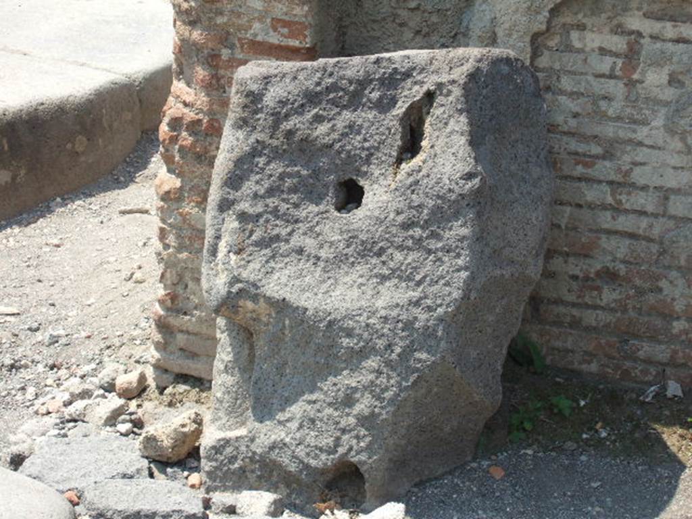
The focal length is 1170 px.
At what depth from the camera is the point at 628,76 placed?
12.0 feet

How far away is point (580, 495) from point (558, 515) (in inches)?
5.1

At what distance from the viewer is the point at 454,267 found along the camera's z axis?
3172mm

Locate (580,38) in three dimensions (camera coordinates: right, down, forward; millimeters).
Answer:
(738, -695, 3670)

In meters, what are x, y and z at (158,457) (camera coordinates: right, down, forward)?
(-0.60, 0.64, 3.76)

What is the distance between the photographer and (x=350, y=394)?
10.8 ft

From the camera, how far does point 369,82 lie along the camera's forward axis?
10.8ft

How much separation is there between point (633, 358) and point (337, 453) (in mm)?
1198

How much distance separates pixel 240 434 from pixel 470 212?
0.96 meters

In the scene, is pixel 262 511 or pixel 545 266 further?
pixel 545 266

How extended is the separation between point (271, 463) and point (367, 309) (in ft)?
1.86

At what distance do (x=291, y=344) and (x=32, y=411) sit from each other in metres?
1.22

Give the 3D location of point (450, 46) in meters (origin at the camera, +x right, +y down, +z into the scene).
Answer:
(0.34, -0.70, 3.84)

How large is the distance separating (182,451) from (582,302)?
4.66 ft

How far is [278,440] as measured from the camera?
3.39 meters

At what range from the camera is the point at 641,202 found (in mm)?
3779

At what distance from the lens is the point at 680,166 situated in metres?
3.71

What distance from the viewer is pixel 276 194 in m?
3.38

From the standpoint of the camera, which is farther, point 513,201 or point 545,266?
point 545,266

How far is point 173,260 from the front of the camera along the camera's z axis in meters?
4.10
